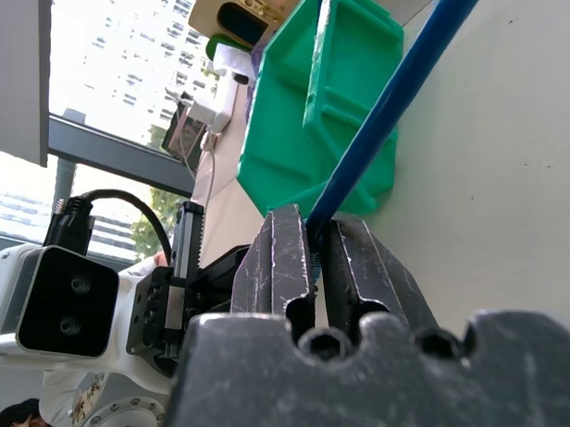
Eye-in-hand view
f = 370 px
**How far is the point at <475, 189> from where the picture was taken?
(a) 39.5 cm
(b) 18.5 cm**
(b)

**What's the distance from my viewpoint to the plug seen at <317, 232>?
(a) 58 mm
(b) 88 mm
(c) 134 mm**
(b)

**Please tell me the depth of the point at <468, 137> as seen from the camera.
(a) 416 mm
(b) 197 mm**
(b)

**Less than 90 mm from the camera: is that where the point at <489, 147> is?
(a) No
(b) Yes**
(a)

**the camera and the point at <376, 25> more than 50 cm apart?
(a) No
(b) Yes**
(a)

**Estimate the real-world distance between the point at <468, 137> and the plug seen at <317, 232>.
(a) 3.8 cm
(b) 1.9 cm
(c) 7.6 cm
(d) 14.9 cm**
(d)

